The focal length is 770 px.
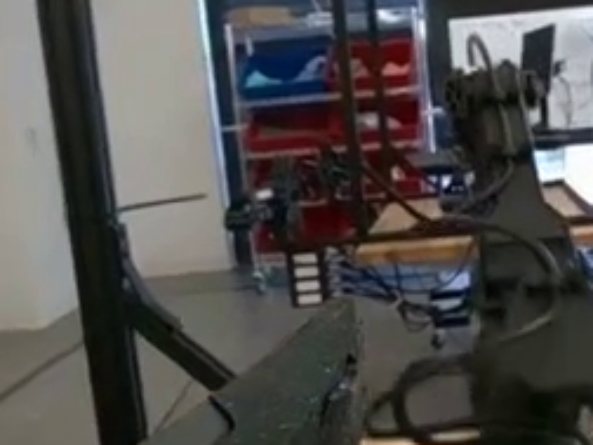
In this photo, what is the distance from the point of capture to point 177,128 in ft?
16.233

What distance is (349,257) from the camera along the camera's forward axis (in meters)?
2.593

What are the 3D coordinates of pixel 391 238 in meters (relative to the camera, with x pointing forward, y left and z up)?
(2.571, -0.328, -0.055)

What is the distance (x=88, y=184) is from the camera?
2.370 feet

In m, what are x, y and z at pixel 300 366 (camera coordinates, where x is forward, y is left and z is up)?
(0.084, -0.001, -0.015)

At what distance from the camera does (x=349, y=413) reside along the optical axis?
8.9cm

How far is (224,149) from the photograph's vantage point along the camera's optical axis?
495.2cm

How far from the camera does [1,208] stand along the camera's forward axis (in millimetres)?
4724

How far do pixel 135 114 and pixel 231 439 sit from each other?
5.039 metres

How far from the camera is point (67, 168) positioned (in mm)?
724

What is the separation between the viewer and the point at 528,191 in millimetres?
532

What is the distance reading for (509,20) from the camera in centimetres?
443.3

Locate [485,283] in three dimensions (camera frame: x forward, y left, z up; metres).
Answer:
(0.494, -0.126, -0.040)
